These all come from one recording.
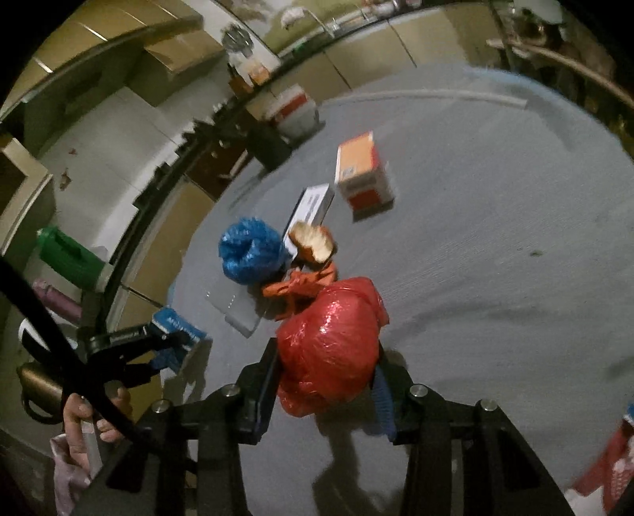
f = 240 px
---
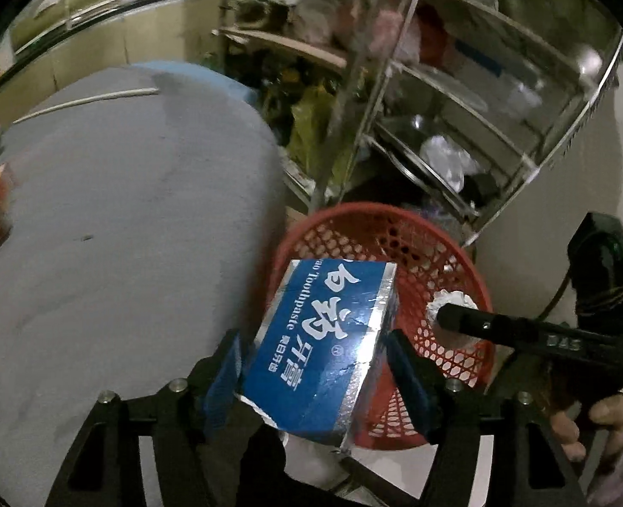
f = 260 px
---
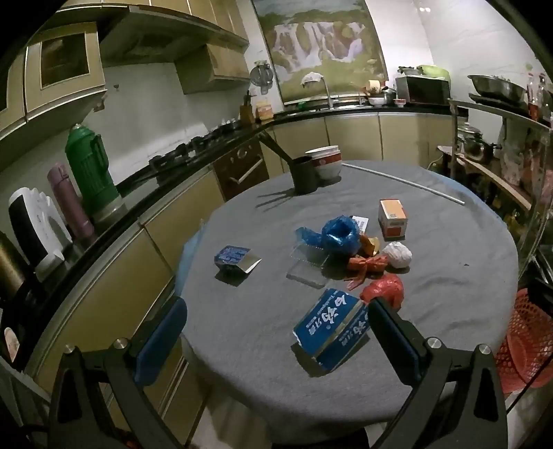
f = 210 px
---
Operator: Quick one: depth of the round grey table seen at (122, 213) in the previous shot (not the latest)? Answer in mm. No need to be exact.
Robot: The picture puts the round grey table seen at (122, 213) in the previous shot (not the latest) at a depth of 160 mm.
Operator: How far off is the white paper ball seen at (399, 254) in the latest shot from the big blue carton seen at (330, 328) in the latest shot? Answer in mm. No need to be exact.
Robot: Measured in 3D, the distance from the big blue carton seen at (330, 328) in the latest shot to the white paper ball seen at (399, 254) in the latest shot is 182 mm.
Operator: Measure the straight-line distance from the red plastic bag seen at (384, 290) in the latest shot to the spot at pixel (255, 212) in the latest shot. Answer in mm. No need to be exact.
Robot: Measured in 3D, the distance from the red plastic bag seen at (384, 290) in the latest shot to the spot at pixel (255, 212) in the latest shot is 445 mm.
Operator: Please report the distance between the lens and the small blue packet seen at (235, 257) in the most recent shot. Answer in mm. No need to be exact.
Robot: The small blue packet seen at (235, 257) in the most recent shot is at a depth of 397 mm.
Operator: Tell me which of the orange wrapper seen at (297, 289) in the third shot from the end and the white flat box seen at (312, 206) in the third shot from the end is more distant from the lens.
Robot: In terms of distance to the camera, between the orange wrapper seen at (297, 289) in the third shot from the end and the white flat box seen at (312, 206) in the third shot from the end the larger belongs to the white flat box.
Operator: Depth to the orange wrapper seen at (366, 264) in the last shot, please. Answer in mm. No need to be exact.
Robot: The estimated depth of the orange wrapper seen at (366, 264) in the last shot from the camera is 327 mm.
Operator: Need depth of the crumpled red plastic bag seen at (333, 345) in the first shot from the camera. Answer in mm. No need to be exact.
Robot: From the lens, the crumpled red plastic bag seen at (333, 345) in the first shot is about 101 mm away.
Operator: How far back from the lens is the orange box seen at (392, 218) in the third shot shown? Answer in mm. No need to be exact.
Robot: Along the camera's viewing axis, the orange box seen at (392, 218) in the third shot shown is 371 mm out.
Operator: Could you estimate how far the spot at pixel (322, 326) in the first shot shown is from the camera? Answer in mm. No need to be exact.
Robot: The spot at pixel (322, 326) in the first shot shown lies at roughly 107 mm from the camera.
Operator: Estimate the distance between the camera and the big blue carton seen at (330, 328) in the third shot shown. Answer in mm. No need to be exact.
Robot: From where the picture was taken, the big blue carton seen at (330, 328) in the third shot shown is about 227 mm away.
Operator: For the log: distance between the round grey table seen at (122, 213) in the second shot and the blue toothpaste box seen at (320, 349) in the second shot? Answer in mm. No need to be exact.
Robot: The distance from the round grey table seen at (122, 213) in the second shot to the blue toothpaste box seen at (320, 349) in the second shot is 173 mm.
